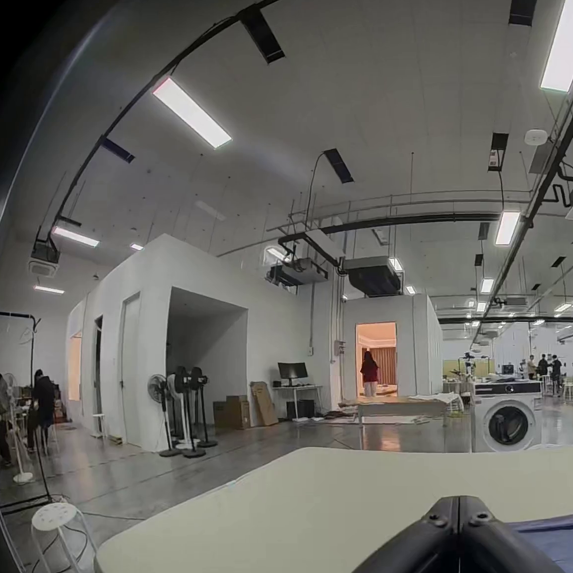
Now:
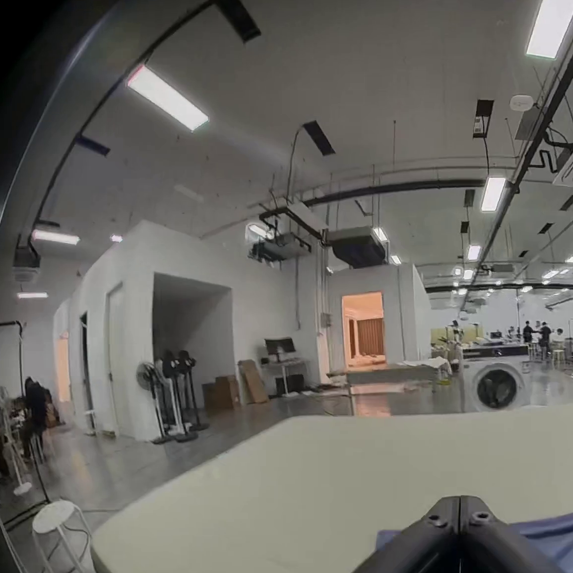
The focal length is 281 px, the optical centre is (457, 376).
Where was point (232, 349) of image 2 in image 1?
[245, 369]
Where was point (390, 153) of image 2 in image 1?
[408, 185]
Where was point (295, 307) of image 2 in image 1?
[309, 333]
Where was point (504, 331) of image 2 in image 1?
[516, 364]
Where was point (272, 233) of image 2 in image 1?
[290, 258]
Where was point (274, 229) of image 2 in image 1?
[292, 253]
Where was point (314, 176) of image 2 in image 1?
[333, 203]
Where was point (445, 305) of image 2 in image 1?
[457, 336]
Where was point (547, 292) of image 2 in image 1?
[559, 325]
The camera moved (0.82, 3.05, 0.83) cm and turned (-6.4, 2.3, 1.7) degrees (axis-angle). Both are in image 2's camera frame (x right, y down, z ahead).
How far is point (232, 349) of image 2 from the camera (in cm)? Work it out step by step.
Same point in image 1: (245, 369)
Lens distortion: too large to triangulate
Estimated depth ≈ 430.4 cm
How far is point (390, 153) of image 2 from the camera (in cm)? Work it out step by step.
Same point in image 1: (408, 185)
Lens distortion: too large to triangulate
Estimated depth ≈ 491.2 cm
